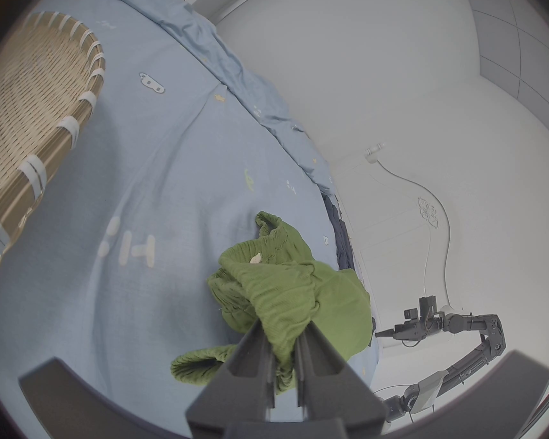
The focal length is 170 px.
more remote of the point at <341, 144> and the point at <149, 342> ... The point at <341, 144>
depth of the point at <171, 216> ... 15 centimetres
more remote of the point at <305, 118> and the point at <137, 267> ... The point at <305, 118>
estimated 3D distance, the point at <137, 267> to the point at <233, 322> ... 9 centimetres
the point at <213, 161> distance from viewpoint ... 24 centimetres
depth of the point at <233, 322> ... 12 centimetres
